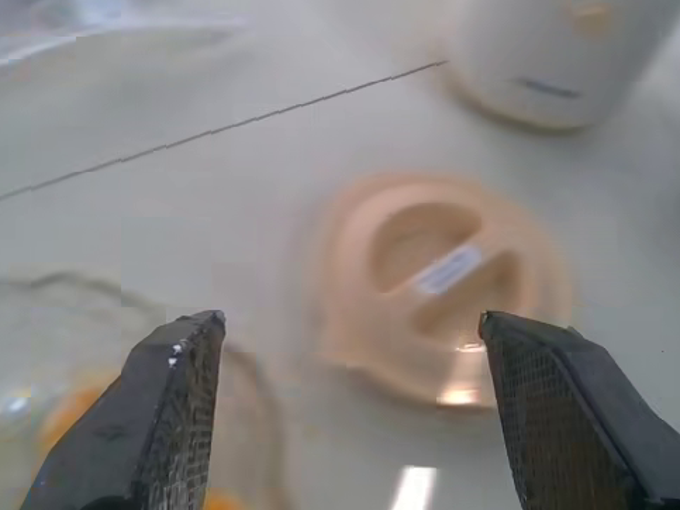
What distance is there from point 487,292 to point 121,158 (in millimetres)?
212

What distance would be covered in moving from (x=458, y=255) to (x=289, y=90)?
0.161 m

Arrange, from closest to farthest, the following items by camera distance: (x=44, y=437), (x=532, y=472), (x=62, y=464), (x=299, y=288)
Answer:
(x=62, y=464)
(x=532, y=472)
(x=44, y=437)
(x=299, y=288)

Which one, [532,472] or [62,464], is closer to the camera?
[62,464]

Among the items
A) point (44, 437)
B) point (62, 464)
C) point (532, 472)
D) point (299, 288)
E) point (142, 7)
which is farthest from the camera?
point (142, 7)

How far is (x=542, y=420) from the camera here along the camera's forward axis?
0.257 ft

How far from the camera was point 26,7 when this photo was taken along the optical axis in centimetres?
32.1

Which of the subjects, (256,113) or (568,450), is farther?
(256,113)

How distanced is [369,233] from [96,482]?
0.769ft

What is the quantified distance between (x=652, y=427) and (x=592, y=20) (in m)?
0.315

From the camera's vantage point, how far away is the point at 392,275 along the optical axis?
0.916ft

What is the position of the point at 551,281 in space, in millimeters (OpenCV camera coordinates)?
(113, 14, 308)

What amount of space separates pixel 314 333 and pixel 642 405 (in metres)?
0.207

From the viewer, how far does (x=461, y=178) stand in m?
0.318

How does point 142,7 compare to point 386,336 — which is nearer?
point 386,336

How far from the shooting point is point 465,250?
0.287 meters

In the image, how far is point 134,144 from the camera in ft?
1.037

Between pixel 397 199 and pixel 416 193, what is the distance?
0.45 inches

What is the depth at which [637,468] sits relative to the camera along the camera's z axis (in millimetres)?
60

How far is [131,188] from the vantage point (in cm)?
29.8

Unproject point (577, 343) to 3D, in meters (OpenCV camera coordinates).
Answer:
(0.034, 0.013, 0.082)

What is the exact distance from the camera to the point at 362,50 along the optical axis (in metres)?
0.396

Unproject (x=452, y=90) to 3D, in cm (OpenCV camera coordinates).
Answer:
(7.5, -11.0, 38.7)
